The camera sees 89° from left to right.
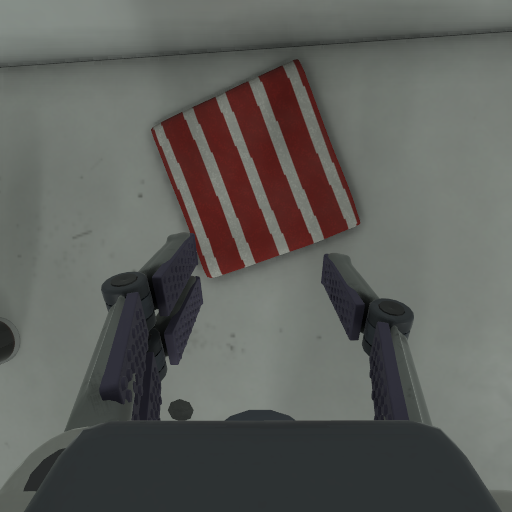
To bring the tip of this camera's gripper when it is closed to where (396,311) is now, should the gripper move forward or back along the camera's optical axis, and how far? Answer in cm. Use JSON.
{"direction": "back", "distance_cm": 4.0}

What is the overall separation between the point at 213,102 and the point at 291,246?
0.15 meters

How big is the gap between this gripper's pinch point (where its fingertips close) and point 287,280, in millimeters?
124

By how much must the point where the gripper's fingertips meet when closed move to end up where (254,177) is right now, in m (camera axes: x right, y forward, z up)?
(-0.004, 0.112, 0.087)

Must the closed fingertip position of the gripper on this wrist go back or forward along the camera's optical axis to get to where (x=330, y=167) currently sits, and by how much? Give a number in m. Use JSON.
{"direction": "forward", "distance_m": 0.103}

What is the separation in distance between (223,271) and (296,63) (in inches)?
7.80

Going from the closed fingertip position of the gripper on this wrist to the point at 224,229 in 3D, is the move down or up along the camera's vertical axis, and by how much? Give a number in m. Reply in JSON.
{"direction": "up", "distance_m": 0.039}

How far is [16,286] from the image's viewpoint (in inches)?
11.13

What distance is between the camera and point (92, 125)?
26.6 cm

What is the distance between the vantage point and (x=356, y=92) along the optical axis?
0.24m

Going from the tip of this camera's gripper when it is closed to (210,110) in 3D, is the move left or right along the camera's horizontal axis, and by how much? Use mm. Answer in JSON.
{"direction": "left", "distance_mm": 45}

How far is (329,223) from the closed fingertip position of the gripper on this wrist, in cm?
12.9

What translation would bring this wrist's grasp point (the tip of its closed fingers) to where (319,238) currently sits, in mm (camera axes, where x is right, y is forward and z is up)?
(56, 106, 30)

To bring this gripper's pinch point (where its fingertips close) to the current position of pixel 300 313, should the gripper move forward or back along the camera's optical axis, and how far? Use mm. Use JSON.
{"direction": "forward", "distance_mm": 121}

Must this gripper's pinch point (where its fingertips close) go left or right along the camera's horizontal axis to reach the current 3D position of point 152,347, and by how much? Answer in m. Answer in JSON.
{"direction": "left", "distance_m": 0.041}

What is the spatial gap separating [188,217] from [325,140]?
144 millimetres

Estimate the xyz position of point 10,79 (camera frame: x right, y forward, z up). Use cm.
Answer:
(-25.8, 27.3, 18.5)

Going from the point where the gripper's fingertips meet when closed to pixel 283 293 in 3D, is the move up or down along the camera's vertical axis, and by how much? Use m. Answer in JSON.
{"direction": "down", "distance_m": 0.023}

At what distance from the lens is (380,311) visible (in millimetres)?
93

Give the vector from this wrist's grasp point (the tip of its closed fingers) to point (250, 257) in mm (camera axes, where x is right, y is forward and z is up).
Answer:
(-7, 109, 12)
